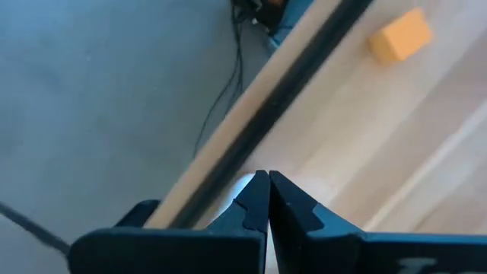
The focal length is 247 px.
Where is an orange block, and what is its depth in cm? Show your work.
Location: (399, 36)
Edges: (391, 22), (412, 54)
Size in pixels = √((412 − 391)² + (54 − 22)²) = 38 px
Actual size ≈ 3.1 cm
Depth = focal length × actual size ÷ size in pixels = 247 × 3.1 ÷ 38 = 20.2 cm
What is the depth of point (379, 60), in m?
0.228
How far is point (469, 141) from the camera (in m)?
0.243
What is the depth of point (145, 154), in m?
1.131
